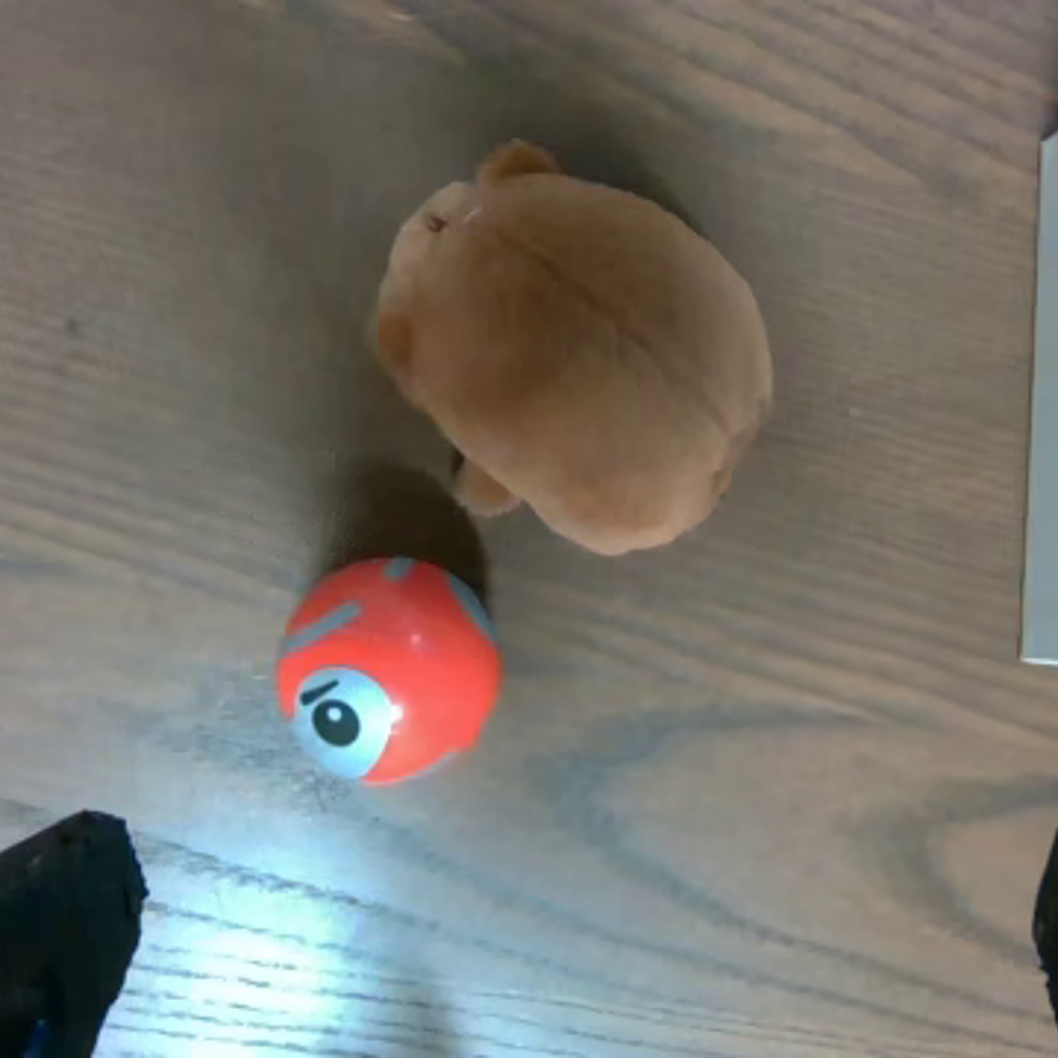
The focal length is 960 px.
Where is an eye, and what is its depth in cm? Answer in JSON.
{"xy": [342, 718], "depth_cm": 22.9}
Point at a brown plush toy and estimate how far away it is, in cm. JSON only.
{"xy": [571, 324], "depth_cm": 22.3}
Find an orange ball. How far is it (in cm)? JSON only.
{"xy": [386, 677], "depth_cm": 22.7}
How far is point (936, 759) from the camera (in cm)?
31.4
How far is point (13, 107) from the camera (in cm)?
27.9
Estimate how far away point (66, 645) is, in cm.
27.0
